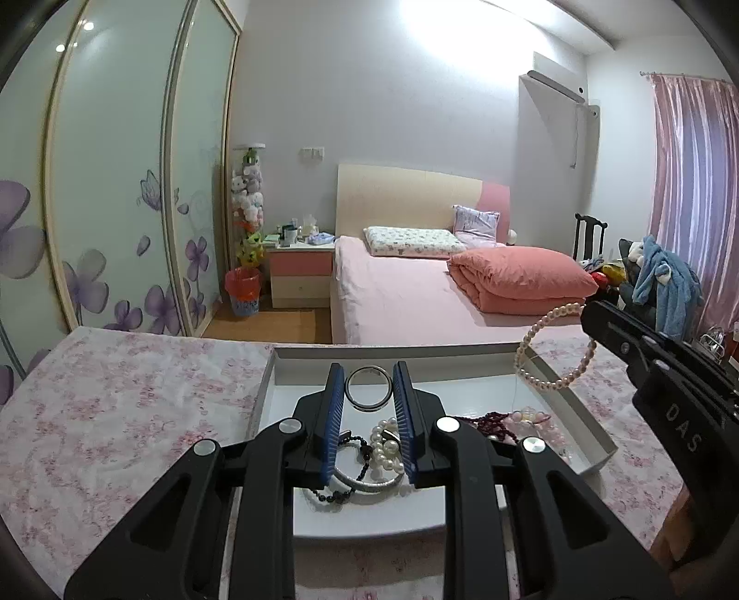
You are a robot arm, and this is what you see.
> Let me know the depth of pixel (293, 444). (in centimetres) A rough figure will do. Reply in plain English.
Pixel (293, 444) has a depth from the camera of 7 centimetres.
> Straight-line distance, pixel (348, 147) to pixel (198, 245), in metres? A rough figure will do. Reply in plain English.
The segment joining pixel (348, 147) and pixel (198, 245) has a length of 1.26 metres.
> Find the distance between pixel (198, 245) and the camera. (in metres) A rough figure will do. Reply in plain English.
Pixel (198, 245) has a depth from the camera of 1.54 metres.
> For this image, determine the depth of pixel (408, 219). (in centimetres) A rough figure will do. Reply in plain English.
Pixel (408, 219) lies at roughly 211 centimetres from the camera.
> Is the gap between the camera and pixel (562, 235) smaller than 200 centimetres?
no
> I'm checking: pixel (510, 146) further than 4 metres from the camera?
no
